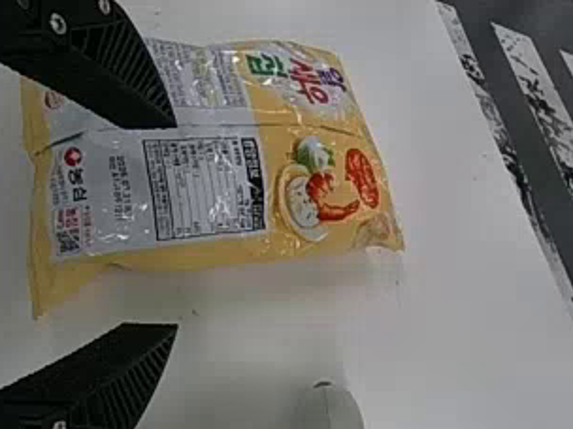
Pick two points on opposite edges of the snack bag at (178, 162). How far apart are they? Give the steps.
Real size ~ 21.7 cm
Edge pixels: (35, 188), (367, 128)
Apparent size = sqrt((367 - 35)**2 + (188 - 128)**2) = 337 px
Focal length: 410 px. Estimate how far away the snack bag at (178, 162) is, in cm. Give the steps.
Depth = focal length * real size / apparent size = 410 * 21.7 / 337 = 26.4 cm
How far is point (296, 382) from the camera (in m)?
0.264
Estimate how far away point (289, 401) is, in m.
0.257
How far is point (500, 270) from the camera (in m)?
0.402
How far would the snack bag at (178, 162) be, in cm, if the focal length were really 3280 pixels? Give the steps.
Depth = focal length * real size / apparent size = 3280 * 21.7 / 337 = 211.2 cm
